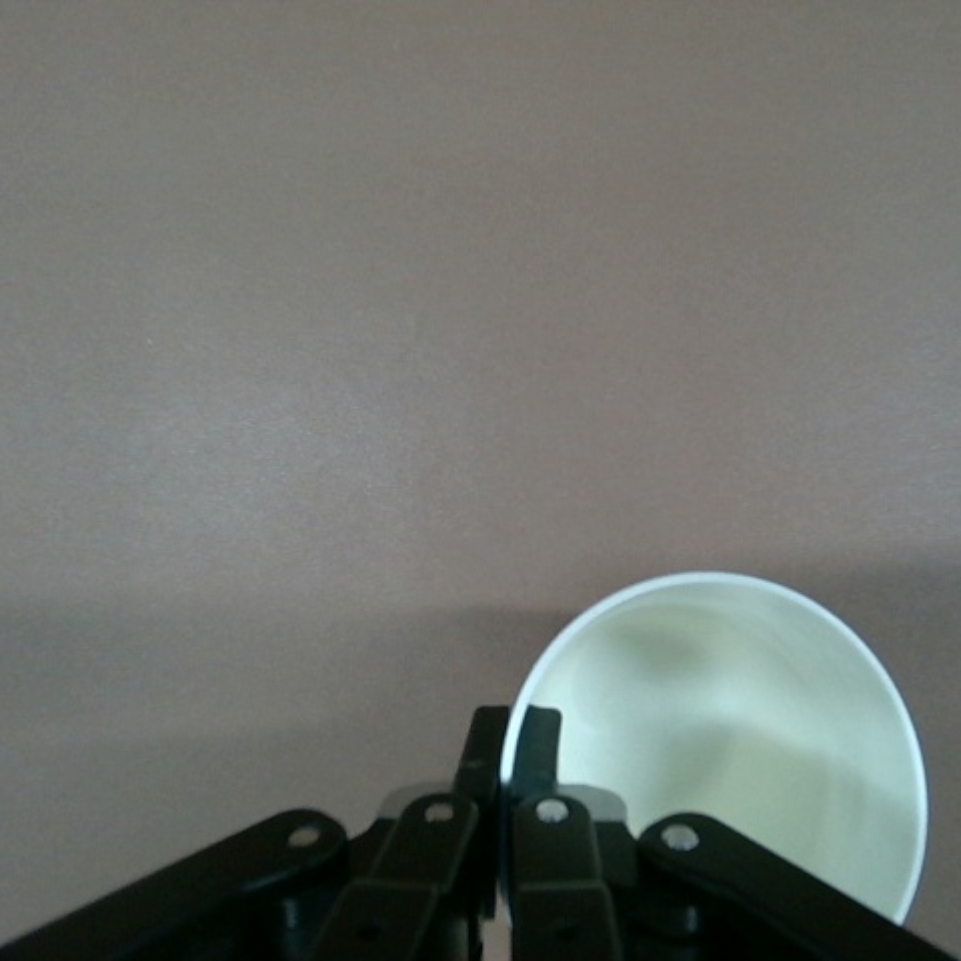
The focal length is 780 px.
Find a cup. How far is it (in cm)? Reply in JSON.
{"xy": [713, 695], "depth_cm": 20.4}
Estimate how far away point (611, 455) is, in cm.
22.8
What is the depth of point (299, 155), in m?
0.234
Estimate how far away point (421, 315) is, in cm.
23.1
